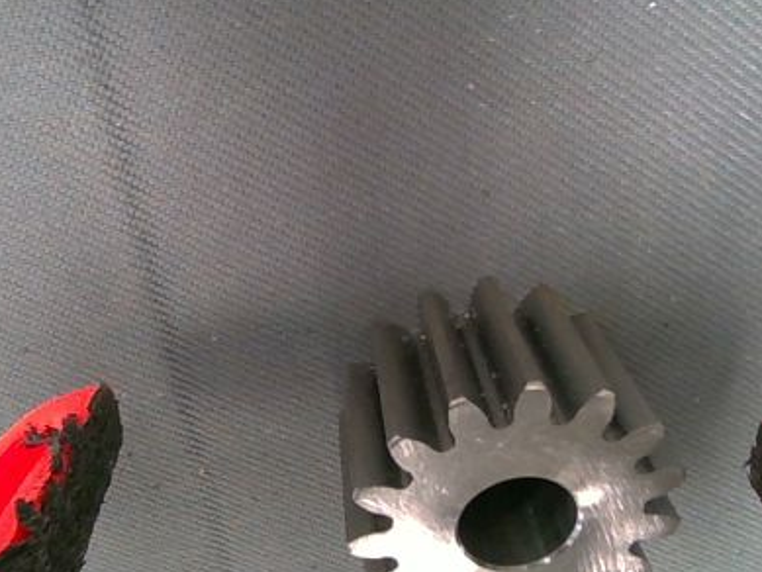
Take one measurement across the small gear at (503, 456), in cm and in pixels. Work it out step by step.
Actual size ≈ 3.8 cm
Edges: (348, 530), (638, 392)
Size in pixels = √((638 - 348)² + (530 - 392)²) = 321 px
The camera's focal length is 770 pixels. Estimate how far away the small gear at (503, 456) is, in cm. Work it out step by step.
Distance = focal length × actual size / size in pixels = 770 × 3.8 / 321 = 9.1 cm
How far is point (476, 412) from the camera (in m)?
0.082
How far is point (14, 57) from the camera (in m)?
0.089
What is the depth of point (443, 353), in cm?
9.3
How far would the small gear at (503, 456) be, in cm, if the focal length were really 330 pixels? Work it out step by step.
Distance = focal length × actual size / size in pixels = 330 × 3.8 / 321 = 3.9 cm
